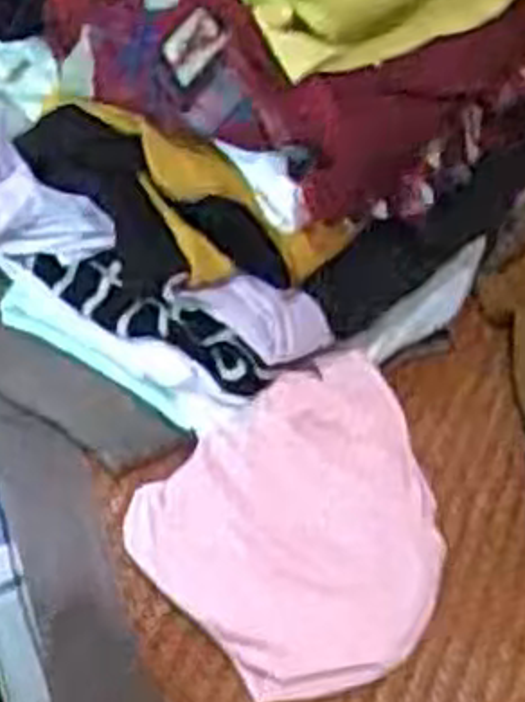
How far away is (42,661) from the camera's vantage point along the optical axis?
0.57 metres

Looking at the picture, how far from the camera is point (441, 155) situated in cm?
58.0

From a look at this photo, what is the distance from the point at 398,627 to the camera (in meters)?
0.57

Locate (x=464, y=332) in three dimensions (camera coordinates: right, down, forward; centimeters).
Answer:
(11.1, -1.1, 71.2)

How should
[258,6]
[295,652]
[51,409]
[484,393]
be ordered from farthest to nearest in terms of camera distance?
[484,393]
[51,409]
[295,652]
[258,6]

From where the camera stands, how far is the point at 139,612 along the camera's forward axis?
58.1 centimetres

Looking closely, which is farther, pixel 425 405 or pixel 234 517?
pixel 425 405

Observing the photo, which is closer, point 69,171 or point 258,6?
point 258,6

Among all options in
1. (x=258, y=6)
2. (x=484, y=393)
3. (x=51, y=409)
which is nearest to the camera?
(x=258, y=6)

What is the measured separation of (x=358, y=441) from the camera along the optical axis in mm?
593

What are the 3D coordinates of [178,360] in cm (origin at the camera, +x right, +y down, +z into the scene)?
(-4.1, 0.5, 61.0)

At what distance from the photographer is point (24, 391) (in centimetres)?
63.6

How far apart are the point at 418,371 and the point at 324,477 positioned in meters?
0.14

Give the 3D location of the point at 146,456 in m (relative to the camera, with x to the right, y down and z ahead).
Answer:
(-0.056, 0.050, 0.608)

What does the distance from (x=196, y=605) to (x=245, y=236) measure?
167 millimetres

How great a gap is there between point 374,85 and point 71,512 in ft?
0.80

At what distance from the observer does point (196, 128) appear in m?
0.54

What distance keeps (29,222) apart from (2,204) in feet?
0.05

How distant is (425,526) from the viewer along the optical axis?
23.39 inches

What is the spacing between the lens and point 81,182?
592 mm

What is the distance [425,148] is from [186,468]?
18.1 cm

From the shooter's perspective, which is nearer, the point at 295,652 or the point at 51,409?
the point at 295,652

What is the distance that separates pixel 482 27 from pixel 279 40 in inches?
4.21
